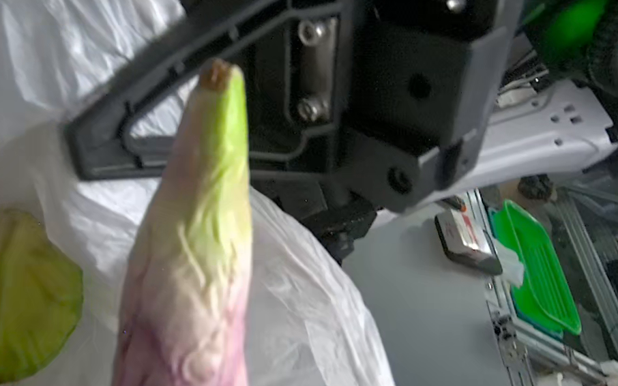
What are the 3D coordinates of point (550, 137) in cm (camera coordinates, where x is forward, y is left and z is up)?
(40.6, -17.3, 4.1)

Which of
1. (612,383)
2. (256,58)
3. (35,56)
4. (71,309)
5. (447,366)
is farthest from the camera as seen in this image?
(612,383)

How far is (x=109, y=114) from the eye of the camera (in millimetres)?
100

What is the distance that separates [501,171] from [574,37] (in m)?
0.198

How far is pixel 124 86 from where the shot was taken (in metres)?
0.100

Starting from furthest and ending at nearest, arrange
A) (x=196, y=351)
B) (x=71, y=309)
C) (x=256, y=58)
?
1. (x=71, y=309)
2. (x=256, y=58)
3. (x=196, y=351)

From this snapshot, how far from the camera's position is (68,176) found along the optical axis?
0.343ft

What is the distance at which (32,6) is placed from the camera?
0.092 m

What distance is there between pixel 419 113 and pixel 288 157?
3.6 centimetres

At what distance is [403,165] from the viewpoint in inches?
5.33

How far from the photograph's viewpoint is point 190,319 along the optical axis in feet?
0.216

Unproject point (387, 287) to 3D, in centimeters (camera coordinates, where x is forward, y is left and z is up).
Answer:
(64.6, -9.0, -11.2)

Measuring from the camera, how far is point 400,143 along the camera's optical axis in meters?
0.136

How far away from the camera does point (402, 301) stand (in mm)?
660

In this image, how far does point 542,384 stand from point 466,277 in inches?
7.06

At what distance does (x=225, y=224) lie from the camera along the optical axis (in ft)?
0.233

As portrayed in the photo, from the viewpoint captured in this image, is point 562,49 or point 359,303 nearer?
point 359,303

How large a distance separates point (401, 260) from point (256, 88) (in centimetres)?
58.8

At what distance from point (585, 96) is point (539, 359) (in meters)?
0.530

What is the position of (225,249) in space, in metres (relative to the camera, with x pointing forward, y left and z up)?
(0.070, 0.013, -0.008)

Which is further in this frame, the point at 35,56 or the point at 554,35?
the point at 554,35

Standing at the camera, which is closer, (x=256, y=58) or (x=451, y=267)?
(x=256, y=58)
